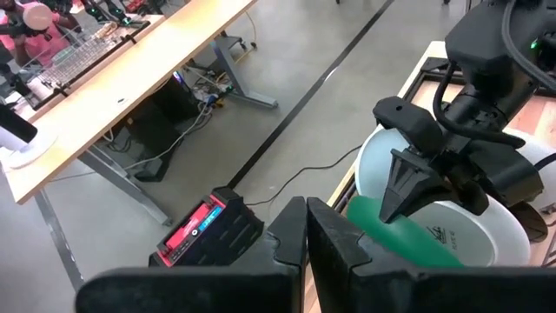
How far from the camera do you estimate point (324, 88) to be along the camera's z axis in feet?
7.447

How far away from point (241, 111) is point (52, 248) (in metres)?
1.827

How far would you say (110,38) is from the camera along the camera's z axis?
84.32 inches

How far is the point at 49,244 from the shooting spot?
86.45 inches

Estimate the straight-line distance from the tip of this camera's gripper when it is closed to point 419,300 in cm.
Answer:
7.3

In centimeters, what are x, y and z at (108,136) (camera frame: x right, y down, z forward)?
(-119.2, -16.1, 193.3)

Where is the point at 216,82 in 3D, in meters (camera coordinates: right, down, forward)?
(-0.620, -0.752, 2.740)

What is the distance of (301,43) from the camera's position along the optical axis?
2.795m

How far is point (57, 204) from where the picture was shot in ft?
8.130

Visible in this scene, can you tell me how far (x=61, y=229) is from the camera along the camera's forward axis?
225.9 centimetres

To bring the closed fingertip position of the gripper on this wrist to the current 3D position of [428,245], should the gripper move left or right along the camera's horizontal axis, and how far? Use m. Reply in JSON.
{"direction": "right", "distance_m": 0.136}

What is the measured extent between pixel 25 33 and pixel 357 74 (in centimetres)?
246.9

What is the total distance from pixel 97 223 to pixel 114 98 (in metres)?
1.132

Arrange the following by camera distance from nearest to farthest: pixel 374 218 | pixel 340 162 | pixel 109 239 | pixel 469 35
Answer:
pixel 469 35, pixel 374 218, pixel 340 162, pixel 109 239

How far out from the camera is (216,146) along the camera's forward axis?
225.5 centimetres

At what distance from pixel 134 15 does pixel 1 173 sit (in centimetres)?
241.2

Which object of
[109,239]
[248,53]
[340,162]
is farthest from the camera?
[248,53]

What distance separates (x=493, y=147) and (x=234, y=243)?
1.359 m

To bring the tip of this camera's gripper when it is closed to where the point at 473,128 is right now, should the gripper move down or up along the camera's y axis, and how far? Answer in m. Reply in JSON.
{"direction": "up", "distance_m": 0.049}

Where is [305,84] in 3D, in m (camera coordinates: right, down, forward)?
(0.211, -0.629, 2.375)

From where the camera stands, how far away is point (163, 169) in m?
2.243

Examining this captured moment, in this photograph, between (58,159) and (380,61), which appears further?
(380,61)

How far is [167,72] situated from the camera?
5.100 feet

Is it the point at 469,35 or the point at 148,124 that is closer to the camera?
the point at 469,35

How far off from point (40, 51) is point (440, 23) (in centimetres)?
311.0

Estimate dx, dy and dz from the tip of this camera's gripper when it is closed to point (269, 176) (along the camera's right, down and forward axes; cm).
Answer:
(-8.2, 9.9, 178.8)

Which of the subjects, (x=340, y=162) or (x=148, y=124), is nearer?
(x=340, y=162)
